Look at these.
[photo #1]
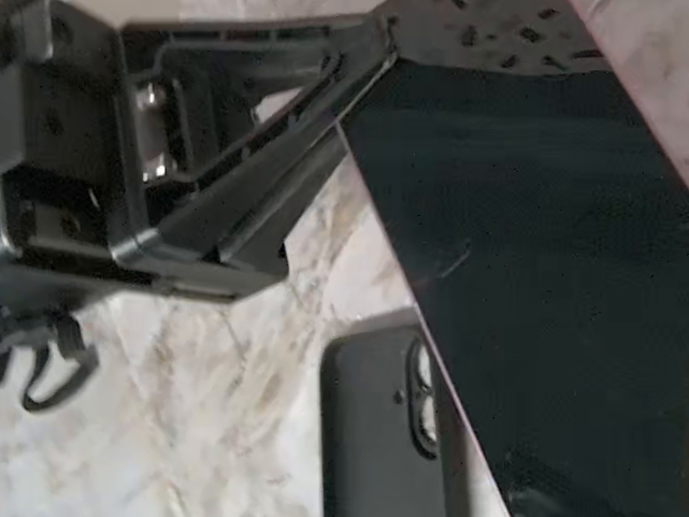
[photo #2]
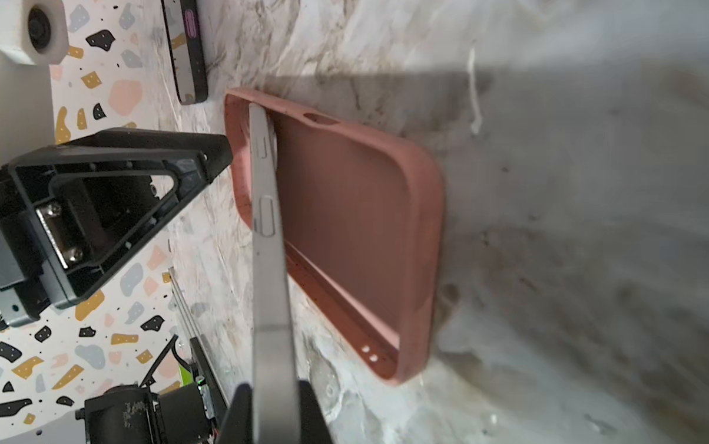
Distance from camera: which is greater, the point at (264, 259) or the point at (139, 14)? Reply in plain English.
The point at (139, 14), it's more distant.
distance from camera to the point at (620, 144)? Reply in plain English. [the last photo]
The point at (620, 144) sits about 76 millimeters away.
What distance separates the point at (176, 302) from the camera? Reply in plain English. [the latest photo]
It's roughly 702 millimeters from the lens.
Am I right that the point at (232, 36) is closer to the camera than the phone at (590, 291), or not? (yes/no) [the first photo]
no
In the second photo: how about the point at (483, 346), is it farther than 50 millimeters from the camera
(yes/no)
yes
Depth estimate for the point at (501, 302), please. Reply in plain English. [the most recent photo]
It's roughly 104 millimeters from the lens.
